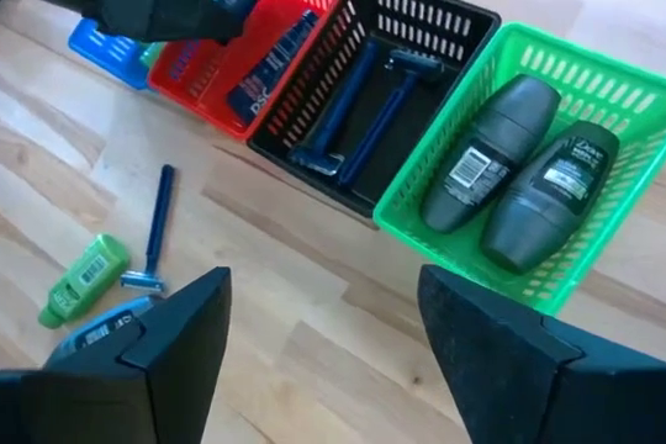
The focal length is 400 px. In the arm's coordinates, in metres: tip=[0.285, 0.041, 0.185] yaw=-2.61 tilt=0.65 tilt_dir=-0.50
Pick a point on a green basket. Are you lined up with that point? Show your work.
Green basket: at (630, 111)
Where the gripper would land if lowered vertically: (411, 293)
Gap right in the image ≈ 0.136 m
Gap up in the image ≈ 0.107 m
Image right, in the arm's axes = (cos(yaw), sin(yaw)) = (cos(-2.61), sin(-2.61)) = (-0.862, -0.507)
Image up, in the arm's axes = (-sin(yaw), cos(yaw)) = (0.507, -0.862)
Move = gap right * image right + gap up * image up = 0.136 * (-0.862, -0.507) + 0.107 * (0.507, -0.862) = (-0.063, -0.161) m
Goal = tip + move = (0.285, 0.041) + (-0.063, -0.161) = (0.222, -0.120) m
Length of the move = sqrt((-0.063)^2 + (-0.161)^2) = 0.173 m
Lined up (within 0.02 m)? 0.173 >= 0.02, so no
